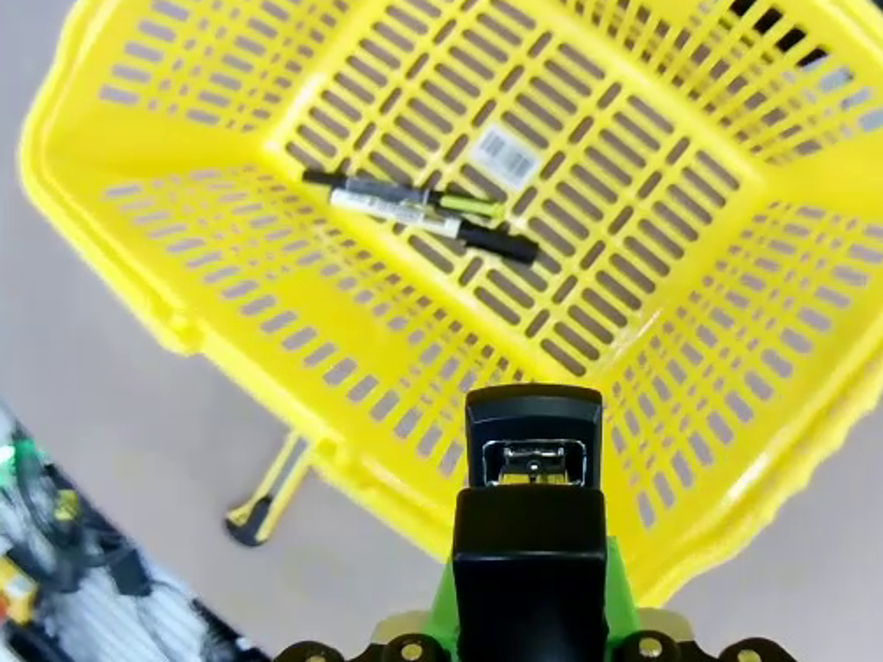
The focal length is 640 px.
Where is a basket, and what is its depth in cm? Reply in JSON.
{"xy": [750, 187], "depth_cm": 36.5}
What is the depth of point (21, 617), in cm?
64.3
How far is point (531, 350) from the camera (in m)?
0.40
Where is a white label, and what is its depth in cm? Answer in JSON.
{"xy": [501, 155], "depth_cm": 37.2}
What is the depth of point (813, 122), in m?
0.26
